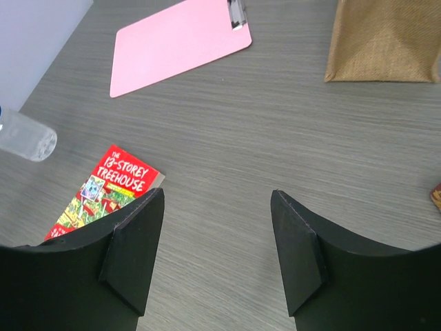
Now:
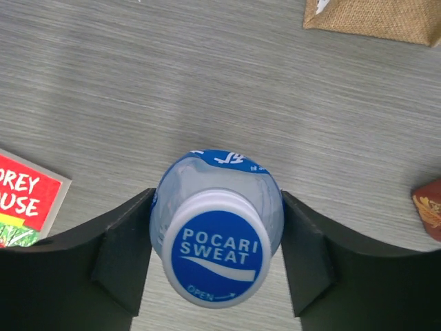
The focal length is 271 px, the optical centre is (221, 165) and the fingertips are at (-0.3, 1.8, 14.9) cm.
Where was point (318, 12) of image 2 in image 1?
[332, 70]
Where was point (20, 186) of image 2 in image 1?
[137, 174]
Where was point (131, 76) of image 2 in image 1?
[211, 117]
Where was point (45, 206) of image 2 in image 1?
[146, 185]
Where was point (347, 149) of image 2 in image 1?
[362, 158]
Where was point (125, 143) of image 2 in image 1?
[200, 155]
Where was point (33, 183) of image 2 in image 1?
[144, 172]
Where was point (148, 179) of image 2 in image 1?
[210, 177]
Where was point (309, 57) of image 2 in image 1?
[329, 98]
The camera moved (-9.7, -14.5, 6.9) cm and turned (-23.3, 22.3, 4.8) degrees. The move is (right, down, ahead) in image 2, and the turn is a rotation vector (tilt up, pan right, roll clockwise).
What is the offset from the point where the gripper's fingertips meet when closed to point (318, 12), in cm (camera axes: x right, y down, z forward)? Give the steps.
In image 1: (332, 70)
Lens distortion: small
With the camera's turn undone = (332, 70) rotated by (23.3, -22.3, -4.8) degrees = (218, -76)
Disparity in x = 218 - 318 = -100 px
Pixels from centre = 218 - 221 = -3 px
Depth = (focal length · move right - pixels from centre · move ahead) / disparity = (271 · (-9.7) - (-3) · 6.9) / (-100) = (-2628.7 - (-20.7)) / (-100) = -2608 / (-100) = 26.1 cm
Right of the camera ≈ 9.4 cm
Down from the camera ≈ -14.9 cm
From the fingertips = (right, down, depth) - fingertips = (9.4, -14.9, 26.1) - (-0.3, 1.8, 14.9) = (9.7, -16.7, 11.2) cm
Between the fingers? no
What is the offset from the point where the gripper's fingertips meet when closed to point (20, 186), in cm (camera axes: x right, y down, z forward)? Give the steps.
In image 1: (137, 174)
Lens distortion: small
With the camera's turn undone = (137, 174) rotated by (23.3, -22.3, -4.8) degrees = (-21, 60)
Disparity in y = 60 - 186 = -126 px
Pixels from centre = 60 - 165 = -105 px
Depth = (focal length · move down - pixels from centre · move ahead) / disparity = (271 · (-14.5) - (-105) · 6.9) / (-126) = (-3929.5 - (-724.5)) / (-126) = -3205 / (-126) = 25.4 cm
Right of the camera ≈ -19.1 cm
Down from the camera ≈ 2.0 cm
From the fingertips = (right, down, depth) - fingertips = (-19.1, 2.0, 25.4) - (-0.3, 1.8, 14.9) = (-18.8, 0.2, 10.5) cm
Between the fingers? no
